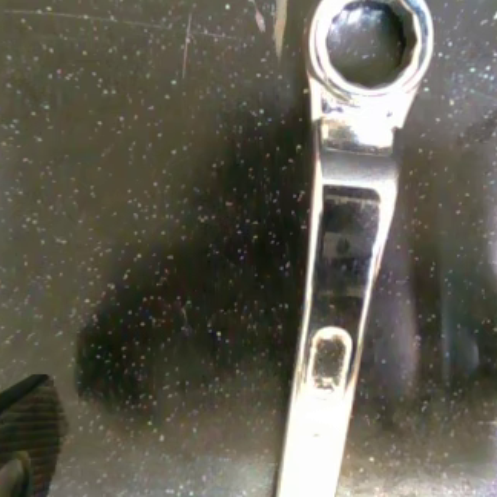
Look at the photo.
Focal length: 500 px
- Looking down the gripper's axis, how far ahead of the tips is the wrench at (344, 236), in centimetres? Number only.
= 1.0
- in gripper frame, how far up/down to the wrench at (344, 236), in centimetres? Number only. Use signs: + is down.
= -3.2
